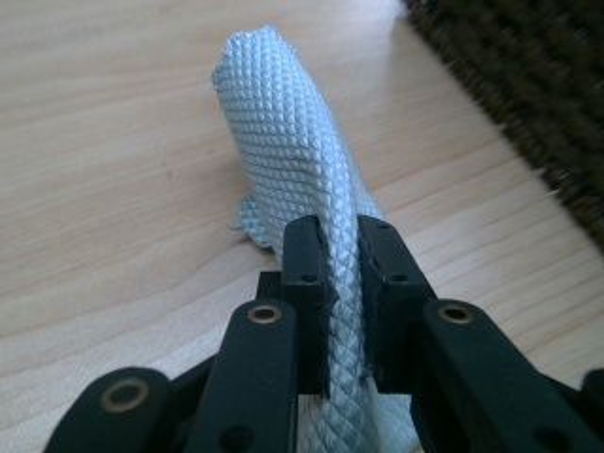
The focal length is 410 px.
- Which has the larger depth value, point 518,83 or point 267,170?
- Point 518,83.
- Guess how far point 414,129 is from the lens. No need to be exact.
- 7 inches.
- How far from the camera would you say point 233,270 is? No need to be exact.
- 6 inches.
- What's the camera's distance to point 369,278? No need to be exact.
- 3 inches.
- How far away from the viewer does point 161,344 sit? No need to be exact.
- 5 inches.
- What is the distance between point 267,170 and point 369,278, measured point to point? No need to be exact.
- 2 inches.
